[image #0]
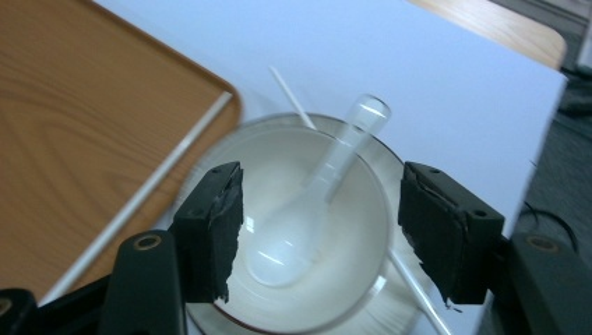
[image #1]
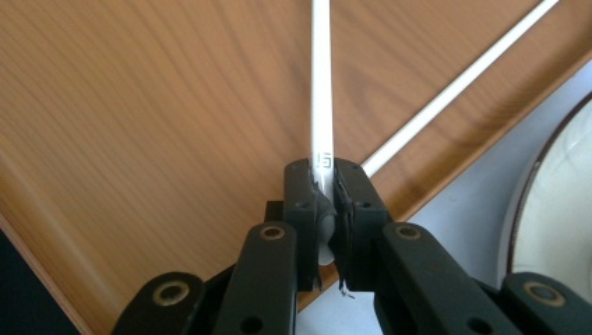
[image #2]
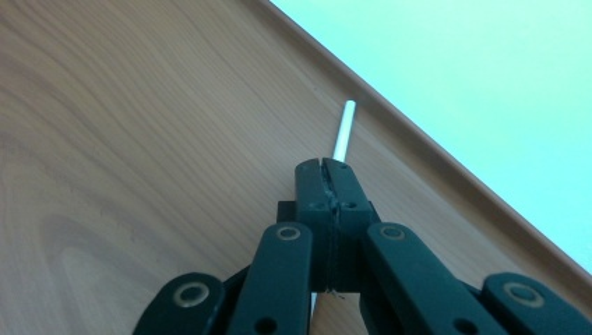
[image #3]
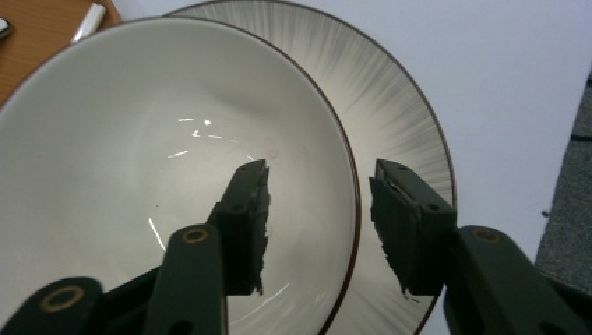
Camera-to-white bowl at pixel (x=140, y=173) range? That's 6 inches.
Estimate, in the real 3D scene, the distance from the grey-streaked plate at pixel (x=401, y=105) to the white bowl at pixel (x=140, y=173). Just about 5 inches.
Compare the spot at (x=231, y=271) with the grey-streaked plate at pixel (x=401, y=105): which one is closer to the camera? The spot at (x=231, y=271) sits closer.
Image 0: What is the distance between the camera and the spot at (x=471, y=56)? About 13 inches.
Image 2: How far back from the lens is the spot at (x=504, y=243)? It's about 4 inches away.
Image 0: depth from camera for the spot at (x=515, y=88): Its depth is about 12 inches.
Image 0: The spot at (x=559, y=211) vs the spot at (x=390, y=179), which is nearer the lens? Going with the spot at (x=390, y=179).
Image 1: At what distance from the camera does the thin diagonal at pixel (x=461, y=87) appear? About 5 inches.
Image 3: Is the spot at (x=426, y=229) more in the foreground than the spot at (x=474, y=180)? Yes
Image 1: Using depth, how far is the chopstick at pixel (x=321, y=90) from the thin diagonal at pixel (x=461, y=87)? Somewhere around 3 inches.
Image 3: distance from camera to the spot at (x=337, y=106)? 6 inches.
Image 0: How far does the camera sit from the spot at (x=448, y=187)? Its depth is about 3 inches.
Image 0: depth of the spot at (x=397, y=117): The spot at (x=397, y=117) sits about 11 inches away.
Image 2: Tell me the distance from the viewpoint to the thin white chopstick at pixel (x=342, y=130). I'd estimate 5 inches.
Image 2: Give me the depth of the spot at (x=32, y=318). Close to 4 inches.
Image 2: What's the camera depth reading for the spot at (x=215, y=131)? Estimated at 5 inches.
